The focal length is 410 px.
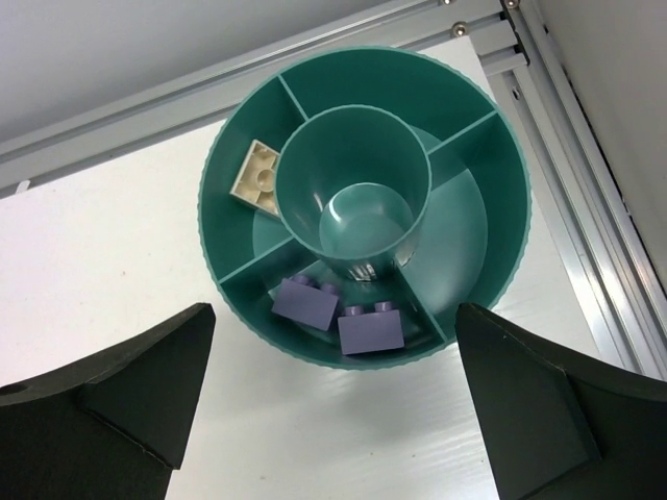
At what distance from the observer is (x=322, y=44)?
0.323 m

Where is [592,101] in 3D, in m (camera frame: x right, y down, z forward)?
(0.182, -0.111, 0.294)

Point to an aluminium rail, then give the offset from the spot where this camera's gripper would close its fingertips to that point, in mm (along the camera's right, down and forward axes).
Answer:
(584, 156), offset (182, -94, 151)

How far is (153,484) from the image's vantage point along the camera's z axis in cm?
10.1

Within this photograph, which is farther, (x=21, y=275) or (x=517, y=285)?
(x=21, y=275)

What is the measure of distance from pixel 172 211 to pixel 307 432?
179 mm

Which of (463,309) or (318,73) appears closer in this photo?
(463,309)

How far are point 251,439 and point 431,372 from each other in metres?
0.123

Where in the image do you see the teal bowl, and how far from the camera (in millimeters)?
(500, 156), 195 millimeters

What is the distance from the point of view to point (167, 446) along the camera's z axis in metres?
0.109

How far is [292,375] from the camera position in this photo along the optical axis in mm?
266

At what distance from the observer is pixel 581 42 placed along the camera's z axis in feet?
0.941

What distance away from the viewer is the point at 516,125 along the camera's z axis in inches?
11.54

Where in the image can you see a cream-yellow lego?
[257,179]

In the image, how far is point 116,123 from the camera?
33.3 centimetres

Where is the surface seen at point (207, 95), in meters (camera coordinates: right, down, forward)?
(-0.107, -0.128, 0.327)

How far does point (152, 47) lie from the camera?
310 mm

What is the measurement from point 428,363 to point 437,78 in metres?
0.165

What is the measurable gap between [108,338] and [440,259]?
0.231 meters

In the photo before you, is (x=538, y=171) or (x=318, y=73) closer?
(x=318, y=73)
